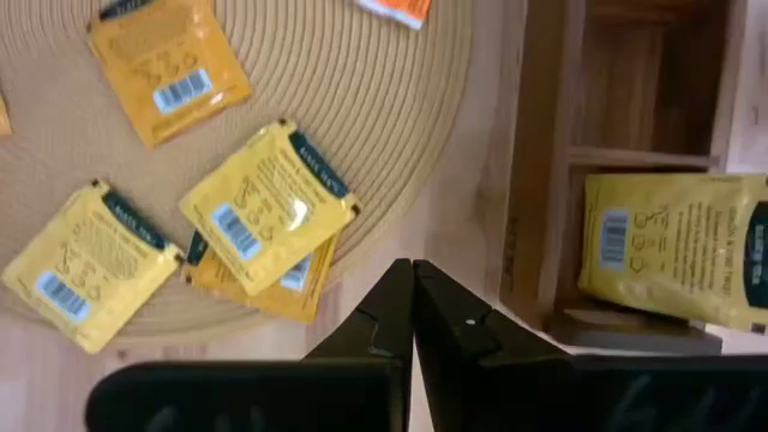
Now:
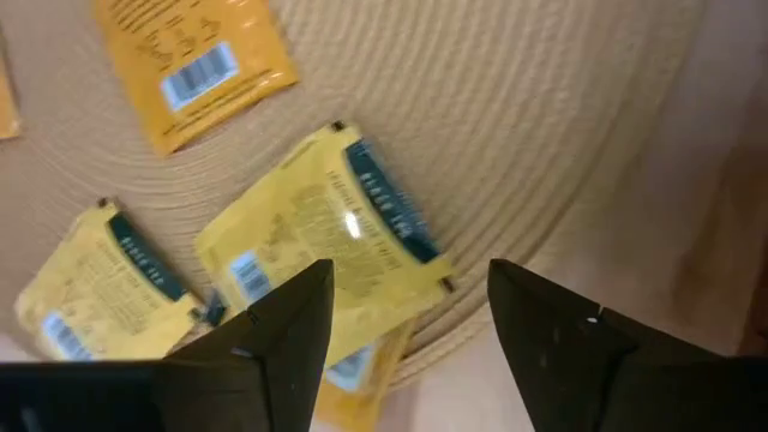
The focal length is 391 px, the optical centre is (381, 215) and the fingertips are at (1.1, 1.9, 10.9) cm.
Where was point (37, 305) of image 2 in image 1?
[30, 269]
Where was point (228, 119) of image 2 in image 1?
[202, 120]
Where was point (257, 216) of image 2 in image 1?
[231, 179]
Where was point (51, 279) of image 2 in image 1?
[43, 246]
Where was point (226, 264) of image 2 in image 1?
[207, 215]
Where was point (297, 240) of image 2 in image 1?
[259, 192]
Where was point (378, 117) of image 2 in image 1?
[306, 118]
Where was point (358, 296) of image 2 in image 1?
[301, 223]
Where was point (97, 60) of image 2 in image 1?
[91, 80]
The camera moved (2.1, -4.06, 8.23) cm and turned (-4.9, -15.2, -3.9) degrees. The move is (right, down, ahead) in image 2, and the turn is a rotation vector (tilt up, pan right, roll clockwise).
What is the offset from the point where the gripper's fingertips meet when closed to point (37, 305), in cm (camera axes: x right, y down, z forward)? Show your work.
Same point in image 1: (30, 269)
Lens distortion: small
Corrected for the turn = (30, 269) rotated by (4.9, 15.2, 3.9) degrees = (184, 212)
Shift in x = 184 - 37 = 147 px
Pixels from centre = 184 - 381 = -197 px
Depth = (focal length * move right - pixels from centre * move ahead) / shift = (391 * 2.1 - (-197) * 8.23) / 147 = (821.1 - (-1621.31)) / 147 = 2442.41 / 147 = 16.6 cm
Right of the camera ~ -14.8 cm
Down from the camera ~ 3.9 cm
Offset = (right, down, depth) - fingertips = (-14.8, 3.9, 16.6) - (1.1, 1.9, 10.9) = (-15.9, 2.0, 5.7) cm
Would the fingertips close on that exact spot? no
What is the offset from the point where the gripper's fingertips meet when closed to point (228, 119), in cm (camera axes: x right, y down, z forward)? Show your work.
Same point in image 1: (202, 120)
Lens distortion: small
Corrected for the turn = (202, 120) rotated by (4.9, 15.2, 3.9) degrees = (321, 85)
Shift in x = 321 - 228 = 93 px
Pixels from centre = 321 - 381 = -60 px
Depth = (focal length * move right - pixels from centre * move ahead) / shift = (391 * 2.1 - (-60) * 8.23) / 93 = (821.1 - (-493.8)) / 93 = 1314.9 / 93 = 14.1 cm
Right of the camera = (x - centre x) * depth / focal length = (228 - 381) * 14.1 / 391 = -5.5 cm
Down from the camera = (y - centre y) * depth / focal length = (119 - 215) * 14.1 / 391 = -3.5 cm
Offset = (right, down, depth) - fingertips = (-5.5, -3.5, 14.1) - (1.1, 1.9, 10.9) = (-6.6, -5.4, 3.2) cm
Would the fingertips close on that exact spot? no
